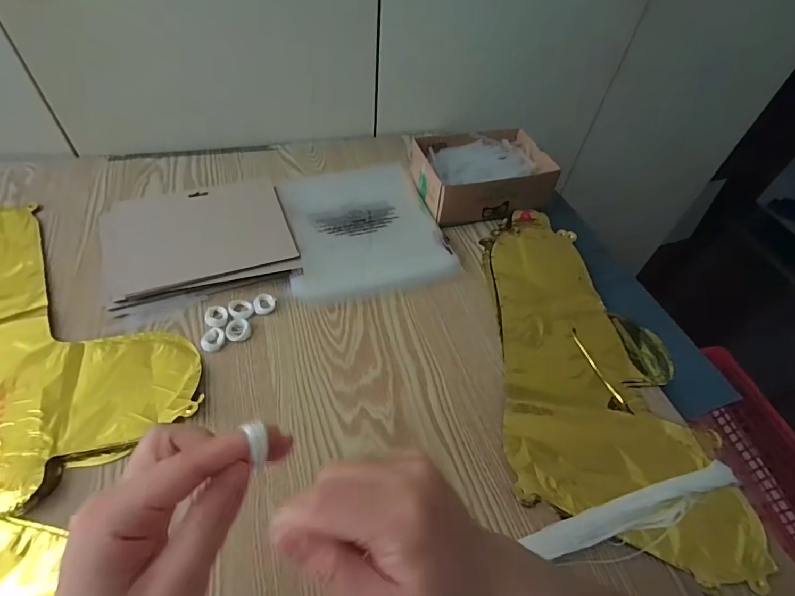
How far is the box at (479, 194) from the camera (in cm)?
62.8
